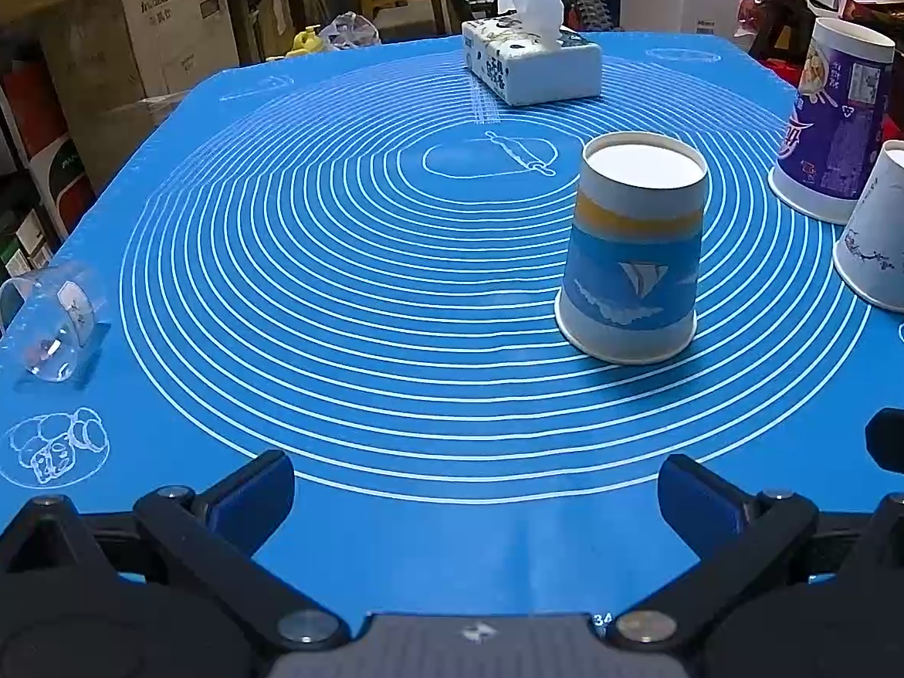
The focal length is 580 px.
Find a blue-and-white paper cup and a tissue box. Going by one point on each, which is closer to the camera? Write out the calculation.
Blue-and-white paper cup: at (626, 299), depth ≈ 23.5 cm
Tissue box: at (527, 72), depth ≈ 45.3 cm
Depths: 23.5 < 45.3
Answer: blue-and-white paper cup
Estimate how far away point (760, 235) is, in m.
0.322
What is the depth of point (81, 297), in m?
0.257
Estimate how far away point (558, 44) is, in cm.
45.1
